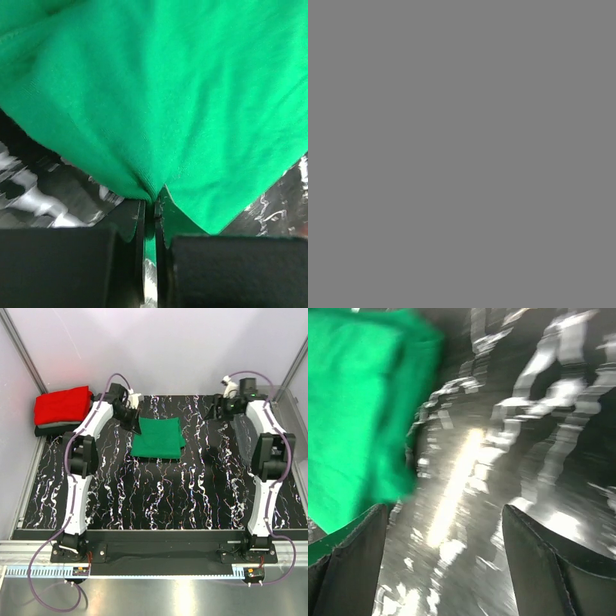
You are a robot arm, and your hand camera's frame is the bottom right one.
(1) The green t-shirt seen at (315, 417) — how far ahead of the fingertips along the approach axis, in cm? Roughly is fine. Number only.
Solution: 15
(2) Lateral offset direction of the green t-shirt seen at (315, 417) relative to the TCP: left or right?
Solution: left
